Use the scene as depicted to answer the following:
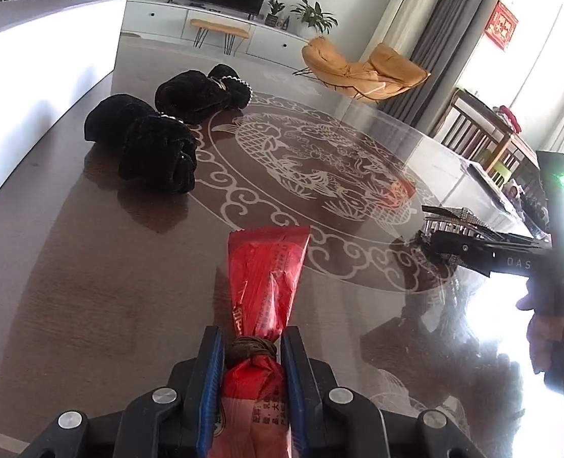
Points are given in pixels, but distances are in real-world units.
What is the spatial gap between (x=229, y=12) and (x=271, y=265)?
10.052 feet

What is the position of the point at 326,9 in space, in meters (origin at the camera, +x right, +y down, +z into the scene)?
(0.479, -2.078, 2.411)

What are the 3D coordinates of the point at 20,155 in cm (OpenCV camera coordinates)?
(-17.8, -5.7, 15.7)

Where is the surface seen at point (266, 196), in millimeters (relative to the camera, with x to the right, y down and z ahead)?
(-12, -24, 235)

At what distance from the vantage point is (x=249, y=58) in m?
2.538

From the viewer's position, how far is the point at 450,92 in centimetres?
213.3

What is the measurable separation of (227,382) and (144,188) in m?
0.147

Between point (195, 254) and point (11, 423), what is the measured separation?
0.129m

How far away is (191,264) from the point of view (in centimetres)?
16.3

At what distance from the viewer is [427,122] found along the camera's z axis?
7.756 feet

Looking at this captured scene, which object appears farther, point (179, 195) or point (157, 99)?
point (157, 99)

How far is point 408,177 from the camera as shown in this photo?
0.409 meters

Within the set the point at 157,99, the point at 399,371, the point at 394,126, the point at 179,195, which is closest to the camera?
the point at 399,371

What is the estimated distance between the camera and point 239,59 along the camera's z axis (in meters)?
0.550

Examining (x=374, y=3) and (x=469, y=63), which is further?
(x=374, y=3)

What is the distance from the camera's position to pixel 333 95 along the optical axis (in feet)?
1.922

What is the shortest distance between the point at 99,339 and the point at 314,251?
0.144 meters

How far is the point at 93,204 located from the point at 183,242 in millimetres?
62

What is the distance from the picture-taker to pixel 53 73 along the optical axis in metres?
0.169

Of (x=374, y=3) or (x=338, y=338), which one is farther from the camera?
(x=374, y=3)

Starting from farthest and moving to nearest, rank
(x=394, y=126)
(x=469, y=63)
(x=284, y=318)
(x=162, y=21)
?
(x=162, y=21)
(x=469, y=63)
(x=394, y=126)
(x=284, y=318)

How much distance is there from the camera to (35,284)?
11.4 cm

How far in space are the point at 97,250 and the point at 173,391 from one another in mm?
106
